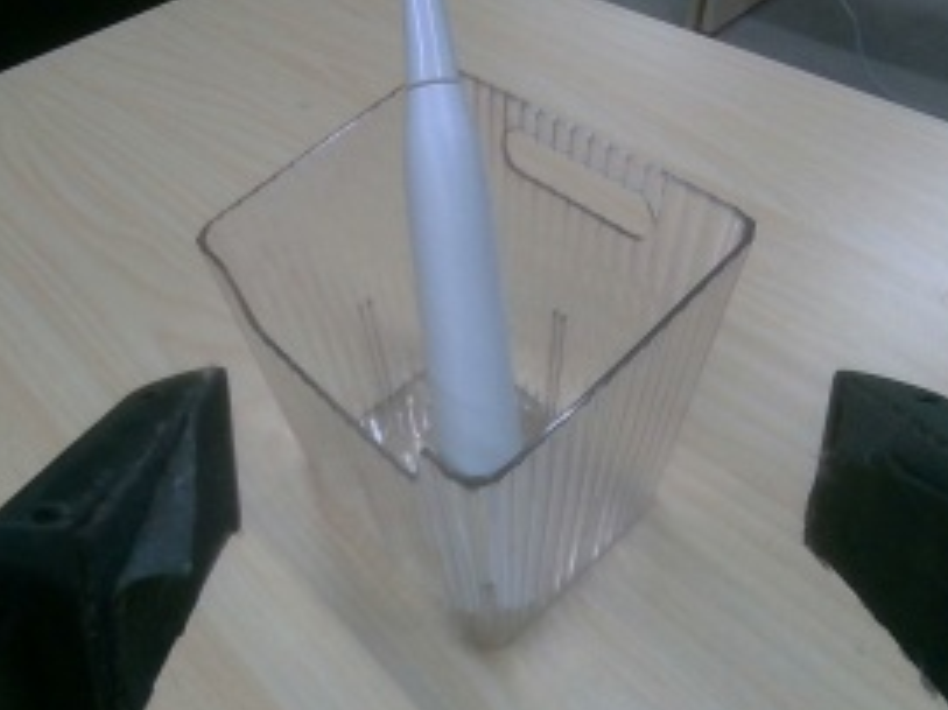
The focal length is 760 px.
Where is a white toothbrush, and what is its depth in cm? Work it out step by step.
Position in the image: (460, 271)
Endpoints: (409, 212), (486, 202)
Span in pixels = sqrt((486 - 409)^2 + (212 - 202)^2) = 78 px
Real span: about 2.1 cm
Depth = focal length * real span / span in pixels = 760 * 2.1 / 78 = 20.5 cm
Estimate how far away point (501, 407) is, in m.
0.211
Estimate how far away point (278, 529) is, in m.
0.258
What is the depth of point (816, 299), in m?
0.312
